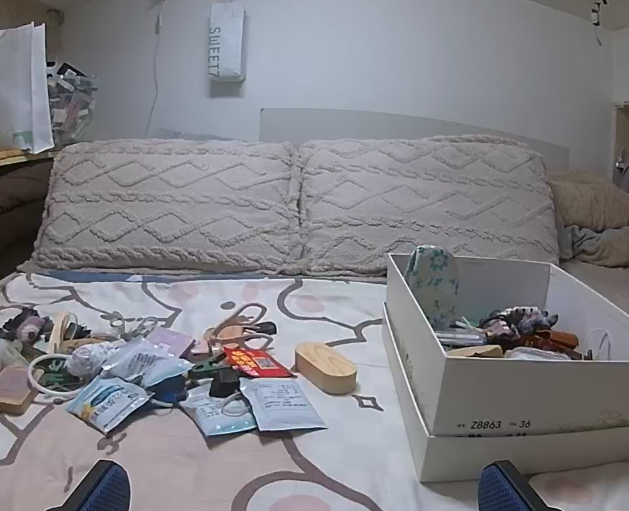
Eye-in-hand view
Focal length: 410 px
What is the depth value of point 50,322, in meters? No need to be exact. 0.54 m
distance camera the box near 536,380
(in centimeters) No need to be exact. 27 cm
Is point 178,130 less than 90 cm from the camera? No
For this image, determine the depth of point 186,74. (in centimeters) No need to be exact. 135 cm
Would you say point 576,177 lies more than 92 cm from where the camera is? Yes
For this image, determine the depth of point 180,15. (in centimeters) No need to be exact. 128 cm
